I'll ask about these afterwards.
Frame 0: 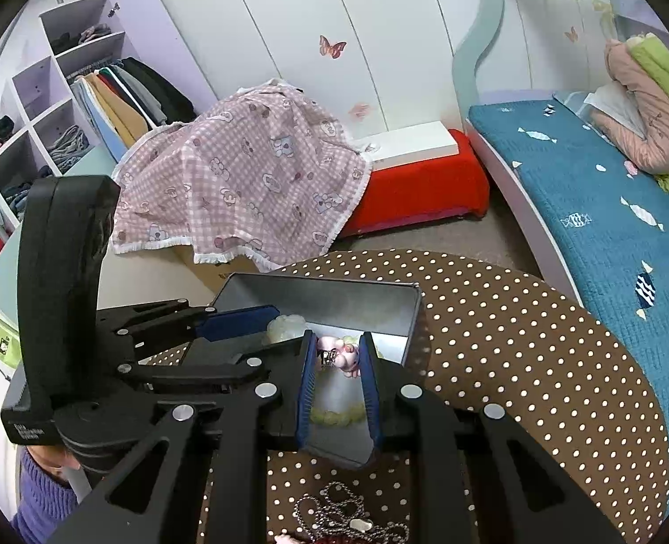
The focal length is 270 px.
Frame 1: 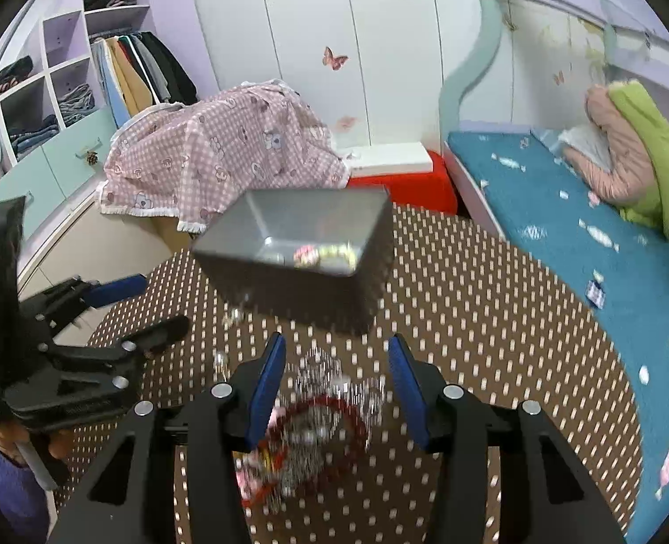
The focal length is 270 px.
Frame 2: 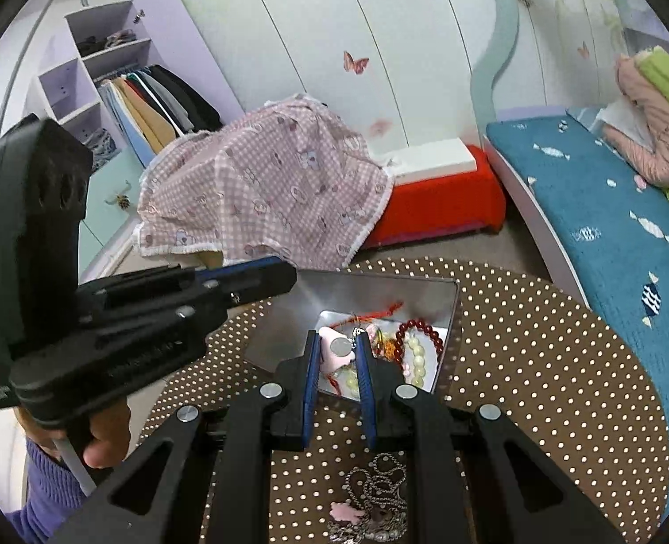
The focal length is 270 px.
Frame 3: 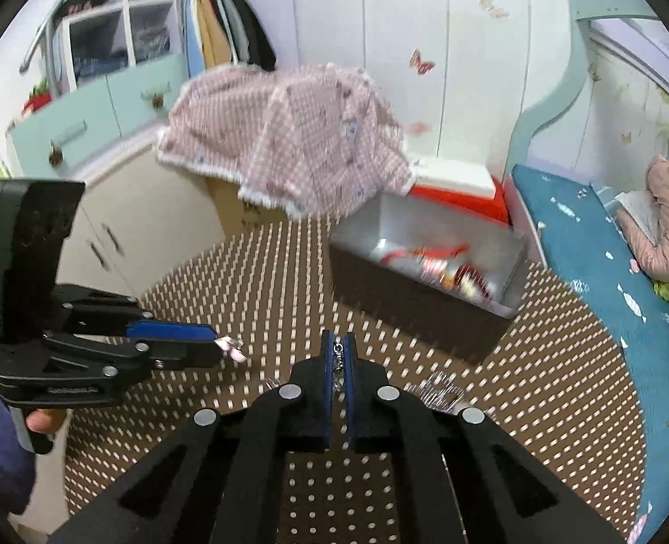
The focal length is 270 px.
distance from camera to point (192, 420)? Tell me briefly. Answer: Maybe 0.061 meters.
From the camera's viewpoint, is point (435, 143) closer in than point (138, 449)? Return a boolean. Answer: false
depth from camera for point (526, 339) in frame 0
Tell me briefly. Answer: It's 0.149 meters away.
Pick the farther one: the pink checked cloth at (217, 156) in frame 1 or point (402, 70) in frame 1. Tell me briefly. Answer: The farther one is point (402, 70) in frame 1.
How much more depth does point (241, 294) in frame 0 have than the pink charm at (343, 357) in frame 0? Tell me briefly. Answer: About 0.077 meters further away.
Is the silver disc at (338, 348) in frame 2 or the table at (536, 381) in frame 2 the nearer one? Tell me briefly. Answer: Going with the silver disc.
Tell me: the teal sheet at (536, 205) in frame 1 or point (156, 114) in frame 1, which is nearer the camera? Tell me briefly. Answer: The teal sheet at (536, 205) in frame 1 sits closer.
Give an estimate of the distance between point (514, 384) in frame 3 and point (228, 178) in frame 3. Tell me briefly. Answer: 0.951 meters or so.
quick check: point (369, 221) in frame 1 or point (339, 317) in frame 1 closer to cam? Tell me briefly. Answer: The nearer one is point (339, 317) in frame 1.
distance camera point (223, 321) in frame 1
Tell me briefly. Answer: I'd say 0.228 meters.
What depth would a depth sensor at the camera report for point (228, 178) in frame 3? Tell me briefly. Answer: Looks like 0.855 meters.
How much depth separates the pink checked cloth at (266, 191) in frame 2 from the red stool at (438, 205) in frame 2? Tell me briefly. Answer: By about 0.312 meters.
